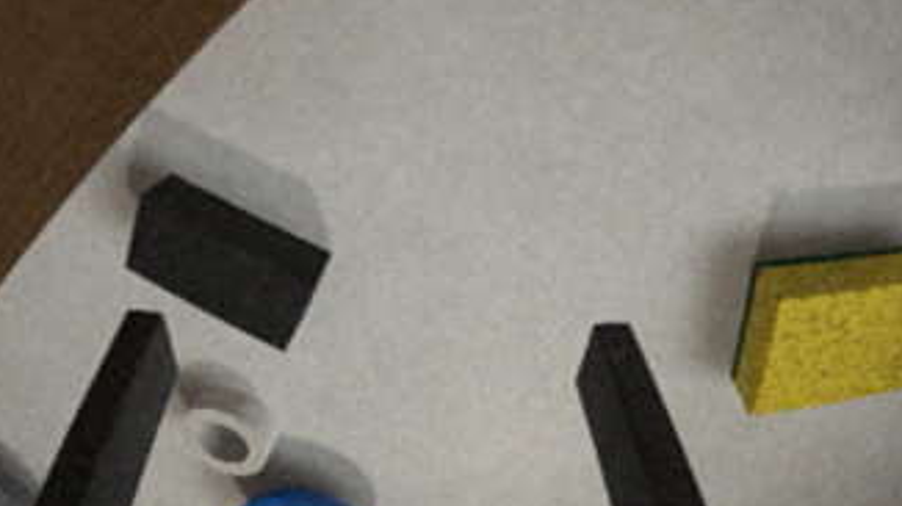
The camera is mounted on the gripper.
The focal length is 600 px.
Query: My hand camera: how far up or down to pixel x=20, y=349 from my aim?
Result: In the tool frame, the up-or-down offset from the tool line to pixel x=20, y=349 is 16.2 cm down.
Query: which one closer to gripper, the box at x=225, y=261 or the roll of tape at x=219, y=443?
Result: In the comparison of the box at x=225, y=261 and the roll of tape, the gripper's nearest is the box.
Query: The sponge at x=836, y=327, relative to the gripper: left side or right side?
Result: With the gripper as reference, the sponge at x=836, y=327 sits to the right.
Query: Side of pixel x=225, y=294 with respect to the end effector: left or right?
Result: From the hand's current position, pixel x=225, y=294 is to the left.
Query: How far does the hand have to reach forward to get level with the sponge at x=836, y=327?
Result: In the gripper's forward direction, the gap from the tips to the sponge at x=836, y=327 measures 4.6 cm.
